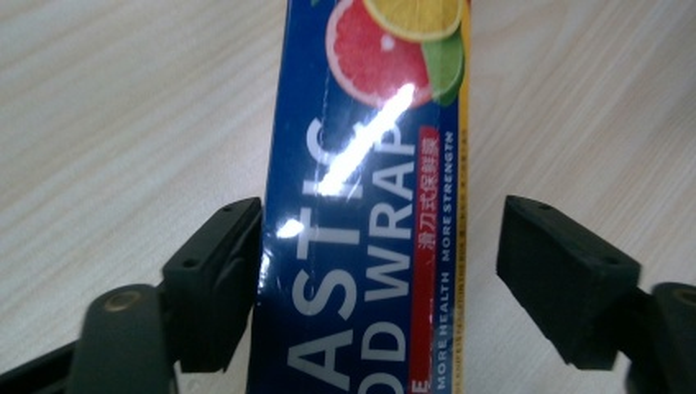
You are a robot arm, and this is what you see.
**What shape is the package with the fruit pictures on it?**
It is a long rectangular box.

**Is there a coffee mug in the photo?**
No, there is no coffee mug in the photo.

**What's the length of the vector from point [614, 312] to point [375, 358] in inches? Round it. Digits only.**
2

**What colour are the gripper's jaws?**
The gripper's jaws are black.

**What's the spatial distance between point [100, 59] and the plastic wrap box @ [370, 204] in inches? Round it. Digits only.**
5

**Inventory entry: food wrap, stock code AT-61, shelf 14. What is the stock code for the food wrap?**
The stock code is AT-61.

